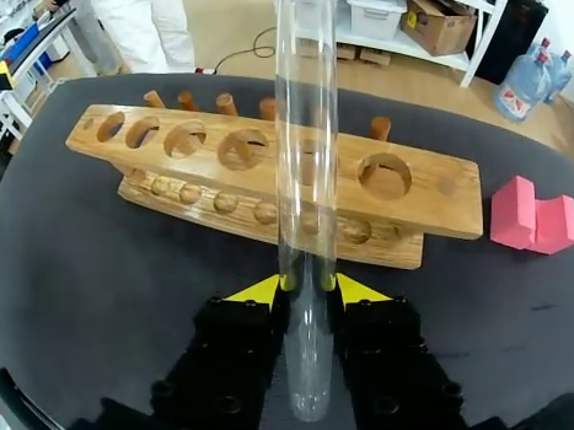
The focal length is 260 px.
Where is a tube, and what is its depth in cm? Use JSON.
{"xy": [305, 84], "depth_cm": 8.3}
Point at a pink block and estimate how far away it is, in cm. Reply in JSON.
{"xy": [513, 219], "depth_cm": 14.8}
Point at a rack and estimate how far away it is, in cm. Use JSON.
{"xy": [407, 47], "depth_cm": 123.5}
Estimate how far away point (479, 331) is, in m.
0.139
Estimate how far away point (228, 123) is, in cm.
11.2
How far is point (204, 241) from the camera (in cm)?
17.0
